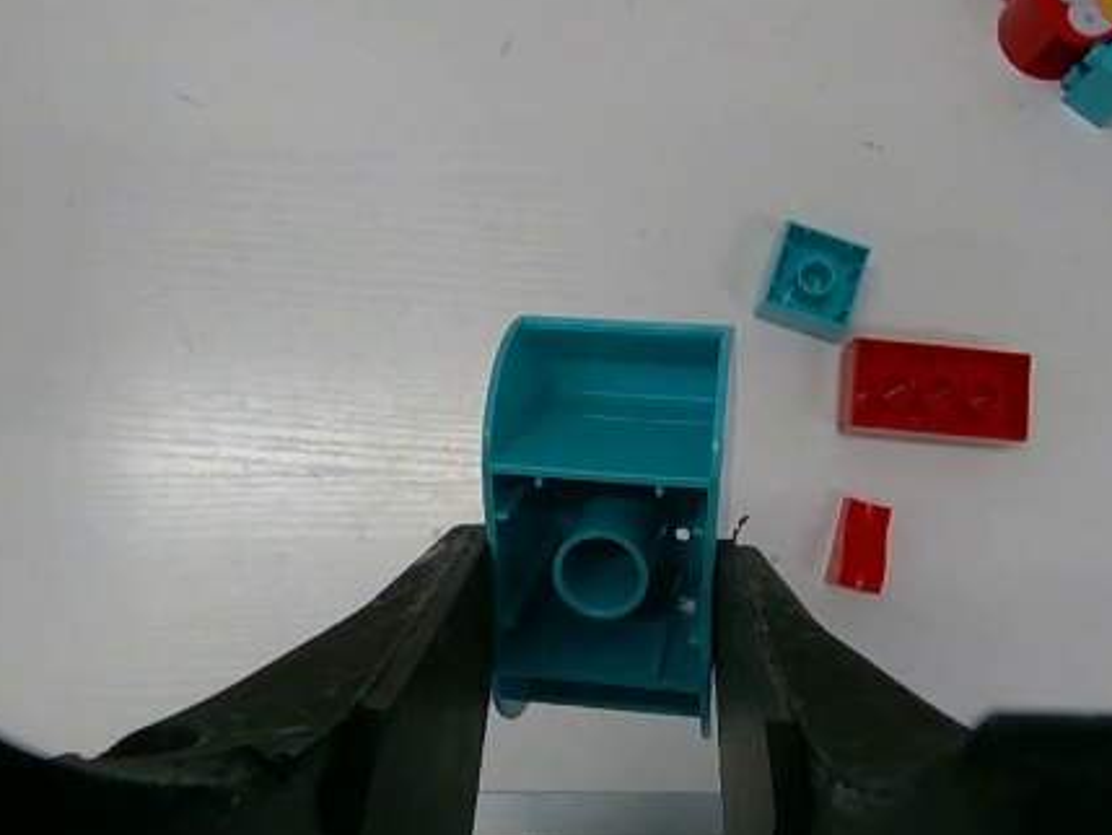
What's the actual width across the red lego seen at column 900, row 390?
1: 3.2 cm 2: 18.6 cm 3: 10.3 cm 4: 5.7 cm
1
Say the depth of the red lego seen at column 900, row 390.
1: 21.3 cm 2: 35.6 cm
2
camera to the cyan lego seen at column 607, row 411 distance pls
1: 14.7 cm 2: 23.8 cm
1
